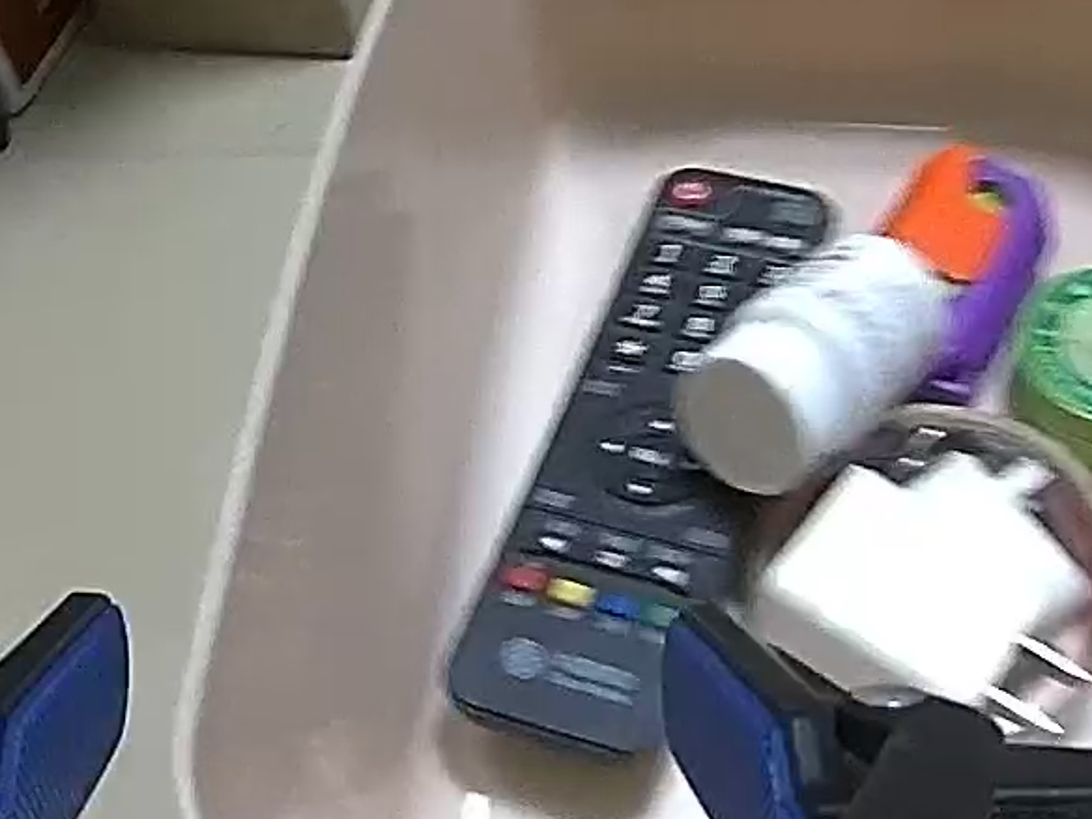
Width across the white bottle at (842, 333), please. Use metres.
0.036 m.
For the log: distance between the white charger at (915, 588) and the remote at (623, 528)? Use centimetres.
7.0 cm.
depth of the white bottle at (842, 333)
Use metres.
0.279 m.
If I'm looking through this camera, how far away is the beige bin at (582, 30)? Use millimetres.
381 mm.
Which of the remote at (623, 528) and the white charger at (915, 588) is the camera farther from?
The remote.
